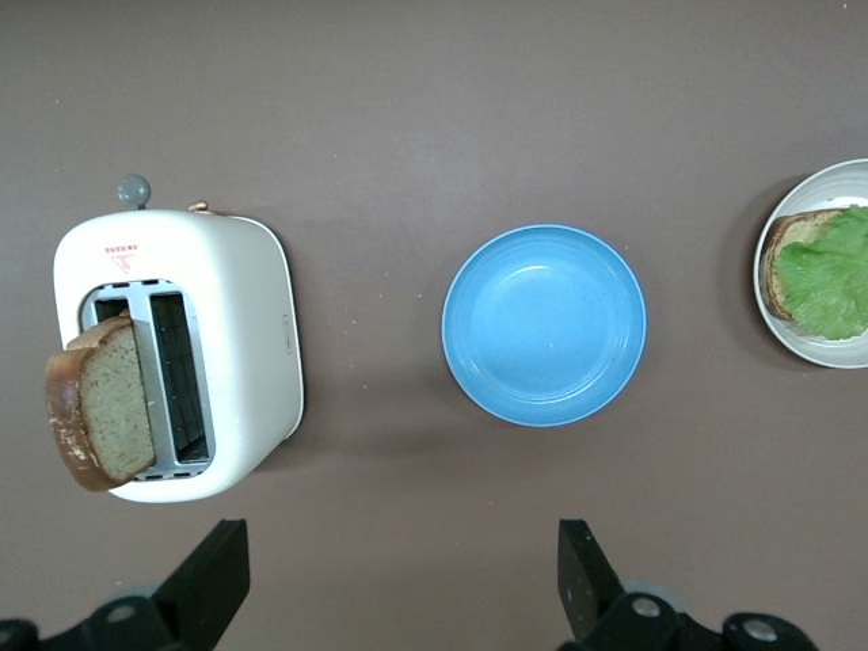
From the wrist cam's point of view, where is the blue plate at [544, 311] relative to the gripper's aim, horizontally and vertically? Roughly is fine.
12 centimetres to the right and 5 centimetres up
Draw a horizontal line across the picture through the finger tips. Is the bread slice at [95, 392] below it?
no
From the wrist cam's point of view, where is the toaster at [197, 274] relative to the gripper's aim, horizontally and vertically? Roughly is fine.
16 centimetres to the left and 8 centimetres up
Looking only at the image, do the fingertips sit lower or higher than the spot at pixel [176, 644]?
higher
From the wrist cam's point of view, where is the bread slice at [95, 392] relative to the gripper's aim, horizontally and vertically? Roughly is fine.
21 centimetres to the left and 1 centimetre up
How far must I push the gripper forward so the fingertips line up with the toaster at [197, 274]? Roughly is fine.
around 22 centimetres
